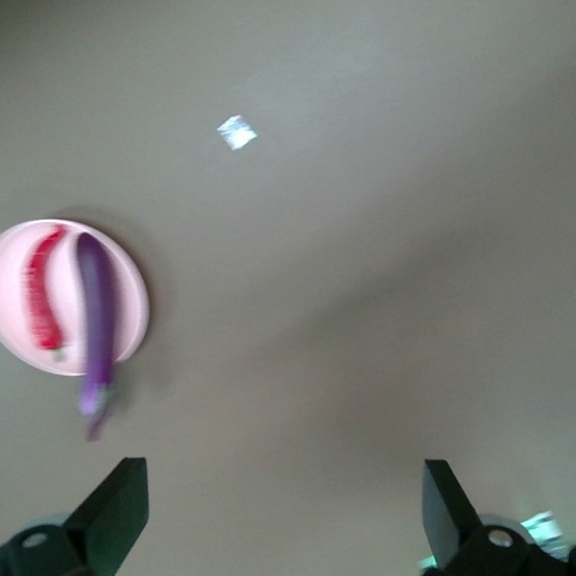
- How far must the end effector travel sideways and vertically to aim directly at the eggplant located at (x=95, y=267)?
- left: 24.4 centimetres; up: 6.0 centimetres
- What forward distance along the approach axis separates the fingertips from the eggplant located at (x=95, y=267)?
- about 37.2 centimetres
